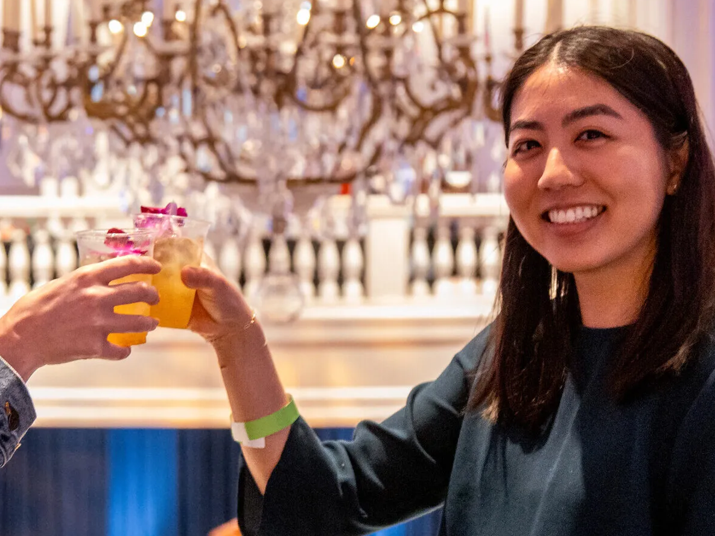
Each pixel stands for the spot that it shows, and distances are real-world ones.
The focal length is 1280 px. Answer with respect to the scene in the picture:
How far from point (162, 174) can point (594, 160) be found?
3.56 meters

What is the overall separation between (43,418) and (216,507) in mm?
1730

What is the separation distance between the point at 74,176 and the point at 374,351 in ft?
12.1

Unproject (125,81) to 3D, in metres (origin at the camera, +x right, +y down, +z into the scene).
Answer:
(-0.74, -0.60, 4.08)

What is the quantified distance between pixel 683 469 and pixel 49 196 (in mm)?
7127

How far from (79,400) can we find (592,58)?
266 inches

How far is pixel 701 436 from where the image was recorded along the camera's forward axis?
1.31 m

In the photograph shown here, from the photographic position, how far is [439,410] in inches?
64.5

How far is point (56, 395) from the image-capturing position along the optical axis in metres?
7.78

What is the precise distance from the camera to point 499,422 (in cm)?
151

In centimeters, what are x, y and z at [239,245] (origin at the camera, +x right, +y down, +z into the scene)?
(-44, -9, 480)

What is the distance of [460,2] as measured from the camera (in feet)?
13.3

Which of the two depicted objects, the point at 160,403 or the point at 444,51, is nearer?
the point at 444,51

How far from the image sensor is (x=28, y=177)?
14.3 feet

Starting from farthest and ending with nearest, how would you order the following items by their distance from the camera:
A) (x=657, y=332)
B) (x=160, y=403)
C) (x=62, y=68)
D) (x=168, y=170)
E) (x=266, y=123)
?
(x=62, y=68) > (x=160, y=403) > (x=168, y=170) > (x=266, y=123) > (x=657, y=332)

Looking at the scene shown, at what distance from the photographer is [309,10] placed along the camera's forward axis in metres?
4.37

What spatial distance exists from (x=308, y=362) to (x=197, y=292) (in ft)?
20.5

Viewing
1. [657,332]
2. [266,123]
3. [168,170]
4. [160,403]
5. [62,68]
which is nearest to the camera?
[657,332]

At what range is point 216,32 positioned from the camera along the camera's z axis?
4.29 m

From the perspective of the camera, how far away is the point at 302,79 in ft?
13.2

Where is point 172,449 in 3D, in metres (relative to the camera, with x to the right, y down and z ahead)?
(-1.29, 1.27, 8.88)

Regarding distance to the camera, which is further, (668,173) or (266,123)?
(266,123)

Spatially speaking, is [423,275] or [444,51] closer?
[444,51]
